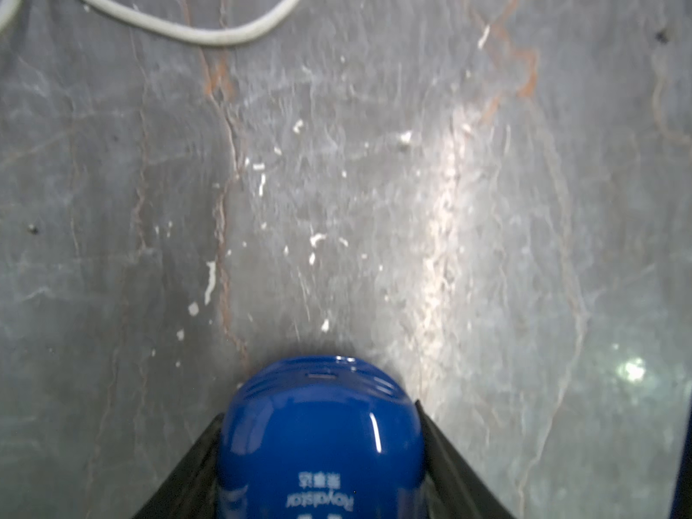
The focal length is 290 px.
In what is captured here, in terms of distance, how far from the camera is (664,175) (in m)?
0.11

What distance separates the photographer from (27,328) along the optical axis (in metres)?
0.09

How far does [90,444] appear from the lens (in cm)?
9.2

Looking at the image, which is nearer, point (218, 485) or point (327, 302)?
point (218, 485)

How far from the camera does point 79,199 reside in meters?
0.09

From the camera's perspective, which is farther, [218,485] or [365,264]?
[365,264]

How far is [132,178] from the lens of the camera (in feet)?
0.29

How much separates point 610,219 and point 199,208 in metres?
0.14

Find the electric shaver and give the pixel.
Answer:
[321, 450]

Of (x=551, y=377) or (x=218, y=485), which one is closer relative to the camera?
(x=218, y=485)

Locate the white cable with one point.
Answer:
(216, 40)

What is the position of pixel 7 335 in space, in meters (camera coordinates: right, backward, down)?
(-0.115, -0.087, 0.024)

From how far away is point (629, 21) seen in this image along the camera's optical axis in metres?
0.10

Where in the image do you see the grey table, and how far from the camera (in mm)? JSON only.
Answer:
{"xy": [87, 225], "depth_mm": 89}

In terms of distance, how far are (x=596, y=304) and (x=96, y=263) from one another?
17.0 cm

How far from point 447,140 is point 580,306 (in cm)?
7.0

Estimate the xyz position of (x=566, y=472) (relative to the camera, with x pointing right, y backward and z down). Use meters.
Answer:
(0.078, -0.111, 0.072)

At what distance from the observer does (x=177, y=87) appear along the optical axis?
0.09m

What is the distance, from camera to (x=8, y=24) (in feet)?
0.27

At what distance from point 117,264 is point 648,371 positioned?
18.6cm
